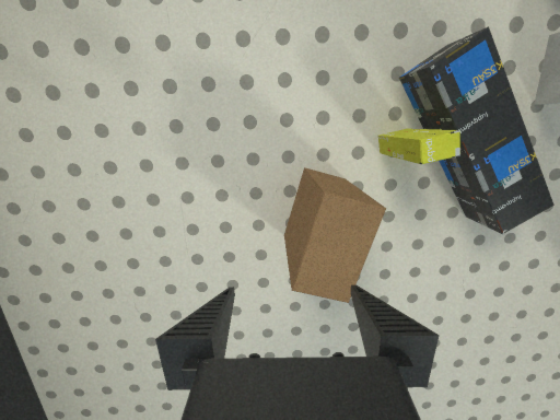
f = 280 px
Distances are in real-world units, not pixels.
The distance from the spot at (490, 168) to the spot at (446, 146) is 7 cm.
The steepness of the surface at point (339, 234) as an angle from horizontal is 0 degrees.
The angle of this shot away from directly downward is 17 degrees.
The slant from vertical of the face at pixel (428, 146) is 90 degrees.
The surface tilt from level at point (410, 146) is 90 degrees.
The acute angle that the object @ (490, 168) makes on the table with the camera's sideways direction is 56 degrees.
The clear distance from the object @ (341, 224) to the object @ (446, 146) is 4 cm.
